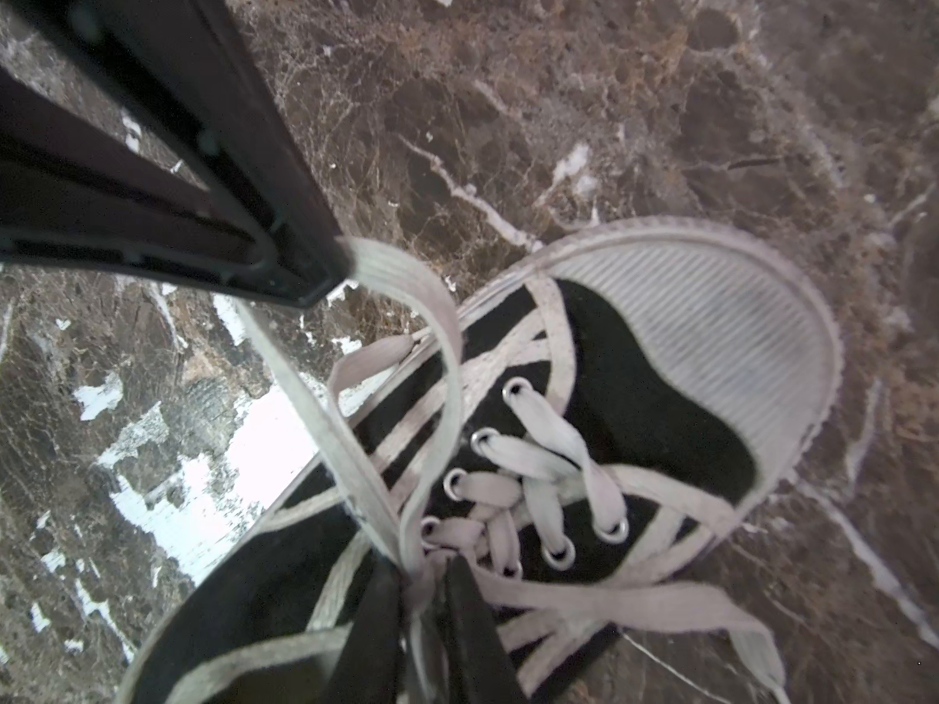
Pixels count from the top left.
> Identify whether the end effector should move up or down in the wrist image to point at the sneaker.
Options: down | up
up
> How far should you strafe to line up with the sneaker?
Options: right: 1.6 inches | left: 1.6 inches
right: 1.6 inches
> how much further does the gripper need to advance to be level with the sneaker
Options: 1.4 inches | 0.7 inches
0.7 inches
